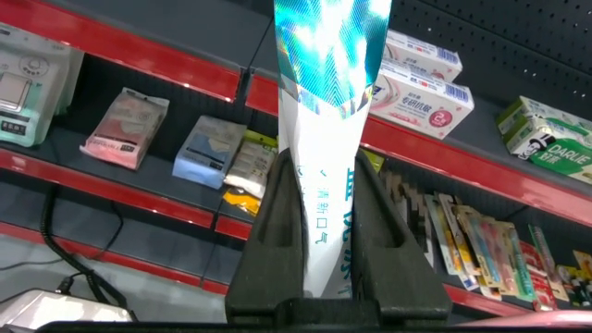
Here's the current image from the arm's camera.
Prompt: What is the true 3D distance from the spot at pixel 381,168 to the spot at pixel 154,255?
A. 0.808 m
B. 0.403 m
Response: A

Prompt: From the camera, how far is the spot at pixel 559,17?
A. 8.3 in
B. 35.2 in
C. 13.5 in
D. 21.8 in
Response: D

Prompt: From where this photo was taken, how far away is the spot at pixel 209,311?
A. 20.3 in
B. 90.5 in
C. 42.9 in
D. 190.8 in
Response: C

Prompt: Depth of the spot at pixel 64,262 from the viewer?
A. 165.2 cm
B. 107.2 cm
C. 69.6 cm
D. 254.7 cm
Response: B

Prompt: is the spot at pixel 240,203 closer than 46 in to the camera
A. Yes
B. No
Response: A

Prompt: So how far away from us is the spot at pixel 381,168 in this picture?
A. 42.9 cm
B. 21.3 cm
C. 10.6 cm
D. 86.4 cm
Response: D

